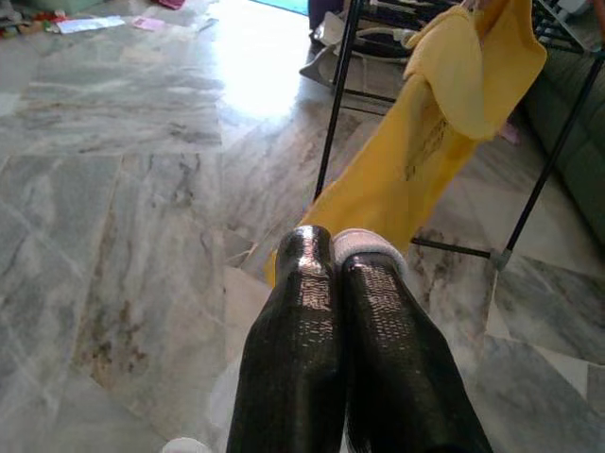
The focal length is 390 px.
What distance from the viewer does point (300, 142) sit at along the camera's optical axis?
136.4 centimetres

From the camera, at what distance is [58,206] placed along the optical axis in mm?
998

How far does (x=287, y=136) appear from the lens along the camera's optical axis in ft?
4.491

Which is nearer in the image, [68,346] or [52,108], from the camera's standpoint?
[68,346]

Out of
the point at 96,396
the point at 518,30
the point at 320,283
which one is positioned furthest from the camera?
the point at 96,396

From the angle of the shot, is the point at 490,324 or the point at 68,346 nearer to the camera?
the point at 68,346

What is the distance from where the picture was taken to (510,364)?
36.23 inches

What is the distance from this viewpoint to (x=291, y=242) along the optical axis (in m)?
0.081

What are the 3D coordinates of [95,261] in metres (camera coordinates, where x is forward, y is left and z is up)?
(0.906, 0.502, -0.088)

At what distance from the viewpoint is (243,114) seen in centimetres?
140.9

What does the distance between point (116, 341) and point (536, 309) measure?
1050 mm

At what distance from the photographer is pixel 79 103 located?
1.297m

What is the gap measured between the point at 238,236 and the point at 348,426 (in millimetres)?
980

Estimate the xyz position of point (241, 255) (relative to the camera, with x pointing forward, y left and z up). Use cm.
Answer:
(98.9, 16.8, -7.8)

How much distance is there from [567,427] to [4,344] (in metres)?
1.195

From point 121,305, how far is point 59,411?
225 millimetres

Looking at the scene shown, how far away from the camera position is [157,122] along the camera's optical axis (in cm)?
129.8

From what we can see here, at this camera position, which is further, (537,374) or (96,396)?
(537,374)

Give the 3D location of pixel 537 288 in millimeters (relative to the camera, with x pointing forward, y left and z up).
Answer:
(1095, -658, -182)

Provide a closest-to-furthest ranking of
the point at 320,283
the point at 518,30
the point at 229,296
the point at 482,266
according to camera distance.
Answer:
the point at 320,283 < the point at 518,30 < the point at 229,296 < the point at 482,266

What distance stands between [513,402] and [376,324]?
3.267ft

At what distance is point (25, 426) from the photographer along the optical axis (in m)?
0.675

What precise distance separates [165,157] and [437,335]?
123.6 cm
